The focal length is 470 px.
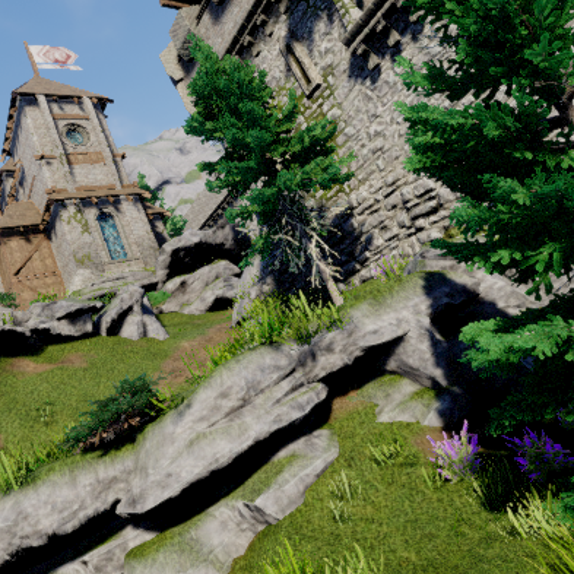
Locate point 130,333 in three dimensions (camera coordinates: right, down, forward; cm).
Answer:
(-678, 196, 1958)

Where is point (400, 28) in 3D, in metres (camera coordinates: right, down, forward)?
(3.27, -7.63, 13.76)

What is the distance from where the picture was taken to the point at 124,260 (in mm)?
29971

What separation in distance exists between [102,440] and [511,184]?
8.09m

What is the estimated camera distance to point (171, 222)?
38.6 metres

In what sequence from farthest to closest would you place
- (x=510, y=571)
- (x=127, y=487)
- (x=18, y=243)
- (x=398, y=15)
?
(x=18, y=243)
(x=398, y=15)
(x=127, y=487)
(x=510, y=571)

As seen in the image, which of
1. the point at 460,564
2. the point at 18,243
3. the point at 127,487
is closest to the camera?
the point at 460,564

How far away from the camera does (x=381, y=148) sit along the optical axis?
15.0 m

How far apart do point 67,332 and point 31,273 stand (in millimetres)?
13359

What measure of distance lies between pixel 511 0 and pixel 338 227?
484 inches

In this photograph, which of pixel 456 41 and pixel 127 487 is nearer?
pixel 456 41

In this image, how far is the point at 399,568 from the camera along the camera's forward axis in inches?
214

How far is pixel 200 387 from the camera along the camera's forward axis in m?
8.28

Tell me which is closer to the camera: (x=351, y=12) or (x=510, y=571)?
(x=510, y=571)

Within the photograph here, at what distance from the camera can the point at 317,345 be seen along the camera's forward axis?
8.69m

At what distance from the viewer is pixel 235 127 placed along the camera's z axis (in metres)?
12.5

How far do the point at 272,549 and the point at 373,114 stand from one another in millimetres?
12707

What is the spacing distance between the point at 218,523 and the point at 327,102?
1351cm

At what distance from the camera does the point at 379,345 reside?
859cm

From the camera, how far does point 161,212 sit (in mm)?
36722

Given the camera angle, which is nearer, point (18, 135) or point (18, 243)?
point (18, 243)

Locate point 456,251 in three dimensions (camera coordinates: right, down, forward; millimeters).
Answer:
(1802, -402, 5284)

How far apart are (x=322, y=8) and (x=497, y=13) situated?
44.6 feet
